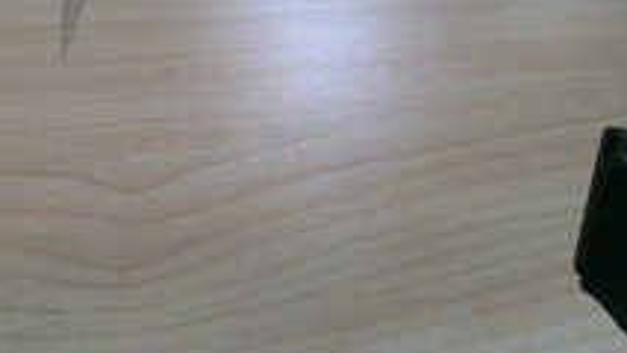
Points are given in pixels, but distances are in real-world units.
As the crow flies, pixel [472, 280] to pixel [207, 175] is 7.1 cm.
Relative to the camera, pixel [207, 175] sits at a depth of 17.2 cm.
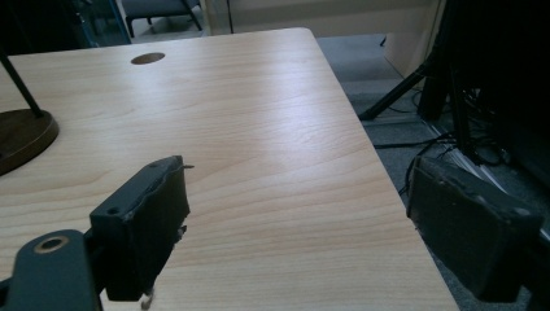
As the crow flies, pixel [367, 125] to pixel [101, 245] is 141.5 cm.
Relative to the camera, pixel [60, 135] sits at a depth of 26.0 cm.
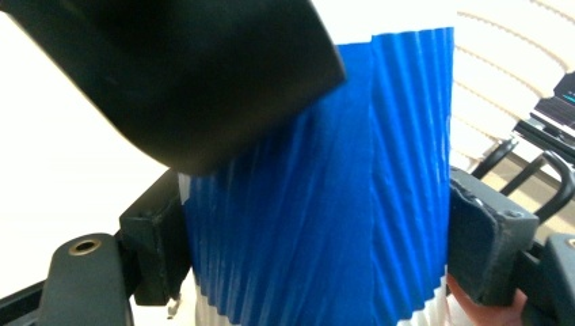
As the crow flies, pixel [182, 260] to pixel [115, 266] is 2.1 cm.
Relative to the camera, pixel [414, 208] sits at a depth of 5.3 cm.
